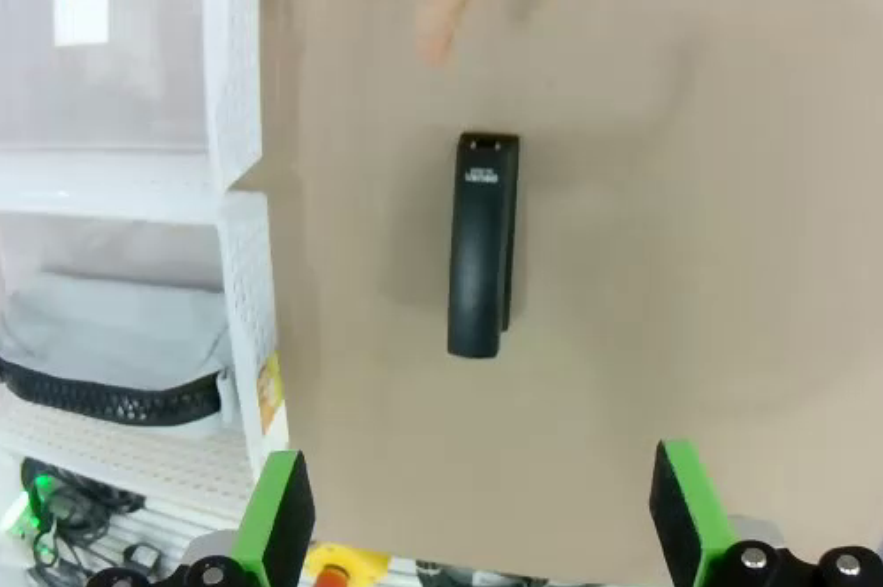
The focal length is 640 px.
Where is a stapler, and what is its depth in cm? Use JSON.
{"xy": [483, 243], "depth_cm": 32.5}
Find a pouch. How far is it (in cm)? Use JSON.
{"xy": [101, 354], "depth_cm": 38.1}
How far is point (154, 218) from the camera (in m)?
0.309
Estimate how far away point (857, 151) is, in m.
0.320
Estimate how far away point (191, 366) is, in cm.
37.3
